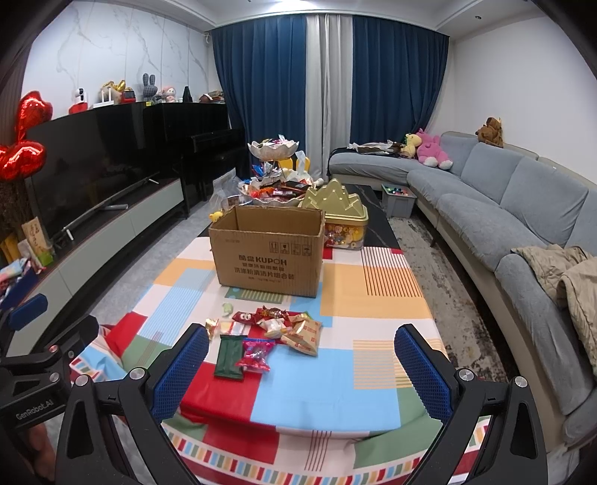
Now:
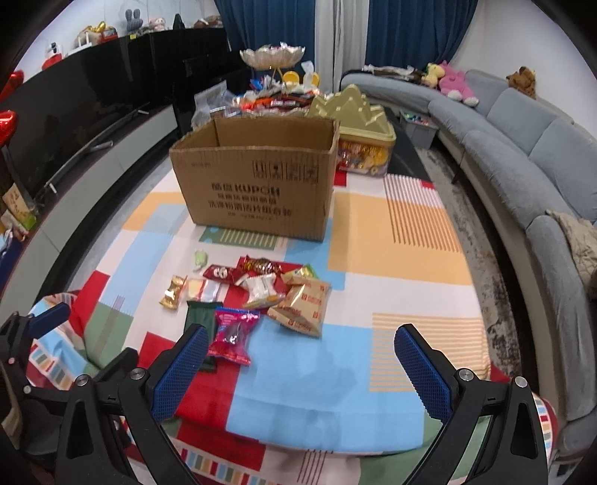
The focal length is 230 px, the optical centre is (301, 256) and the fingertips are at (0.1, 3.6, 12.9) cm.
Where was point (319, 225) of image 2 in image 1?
[313, 285]
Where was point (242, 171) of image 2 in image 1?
[262, 247]
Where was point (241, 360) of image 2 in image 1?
[263, 368]
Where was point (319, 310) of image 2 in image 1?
[315, 337]
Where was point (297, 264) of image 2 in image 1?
[298, 312]
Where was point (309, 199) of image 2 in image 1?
[306, 267]
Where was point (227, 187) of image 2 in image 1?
[250, 258]
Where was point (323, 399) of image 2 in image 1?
[321, 395]
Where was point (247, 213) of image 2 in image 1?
[262, 277]
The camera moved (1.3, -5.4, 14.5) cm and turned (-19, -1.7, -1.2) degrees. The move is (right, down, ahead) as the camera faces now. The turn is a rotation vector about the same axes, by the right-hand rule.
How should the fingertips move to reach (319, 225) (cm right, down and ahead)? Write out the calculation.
Same point in image 1: (313, 285)
Lens distortion: small
Without the rotation = (313, 285) rotated by (19, 1.7, 1.2) degrees = (320, 208)
Disparity in y = 208 - 225 = -17 px
Pixels from centre = 208 - 256 = -48 px
Depth = (focal length * move down - pixels from centre * move ahead) / disparity = (230 * (-5.4) - (-48) * 14.5) / (-17) = (-1242 - (-696)) / (-17) = -546 / (-17) = 32.1 cm
Right of the camera = (x - centre x) * depth / focal length = (319 - 301) * 32.1 / 230 = 2.5 cm
Down from the camera = (y - centre y) * depth / focal length = (225 - 256) * 32.1 / 230 = -4.3 cm
Offset = (right, down, depth) - fingertips = (2.5, -4.3, 32.1) - (0.1, 3.6, 12.9) = (2.4, -7.9, 19.2) cm
Would the fingertips close on that exact spot? no
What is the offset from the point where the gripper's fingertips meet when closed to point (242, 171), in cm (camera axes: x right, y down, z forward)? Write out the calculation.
Same point in image 1: (262, 247)
Lens distortion: too large to triangulate
Depth by eye: about 26.7 cm
Right of the camera: about -7.4 cm
Down from the camera: about -10.7 cm
Offset = (right, down, depth) - fingertips = (-7.4, -10.7, 26.7) - (0.1, 3.6, 12.9) = (-7.5, -14.3, 13.8) cm
Would the fingertips close on that exact spot? no
